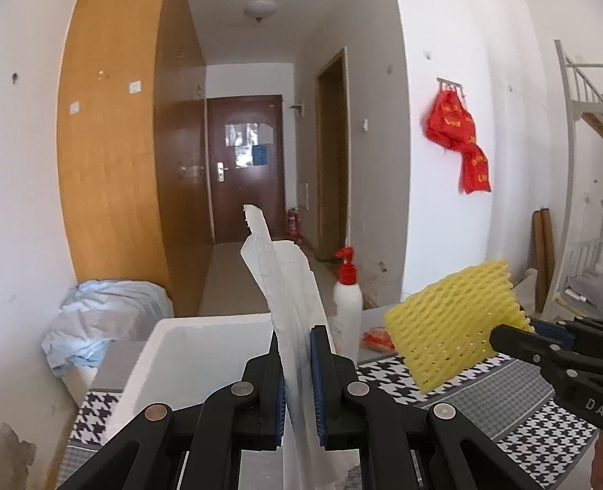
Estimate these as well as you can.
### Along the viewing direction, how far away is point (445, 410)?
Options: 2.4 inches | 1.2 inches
2.4 inches

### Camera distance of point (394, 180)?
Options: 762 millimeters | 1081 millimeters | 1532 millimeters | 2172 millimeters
1532 millimeters

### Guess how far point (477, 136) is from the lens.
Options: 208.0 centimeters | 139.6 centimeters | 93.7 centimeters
139.6 centimeters

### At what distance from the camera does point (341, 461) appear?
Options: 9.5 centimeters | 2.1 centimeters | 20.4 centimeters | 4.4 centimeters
9.5 centimeters

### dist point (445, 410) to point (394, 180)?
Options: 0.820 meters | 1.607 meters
1.607 meters

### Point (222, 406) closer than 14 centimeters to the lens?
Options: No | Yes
Yes

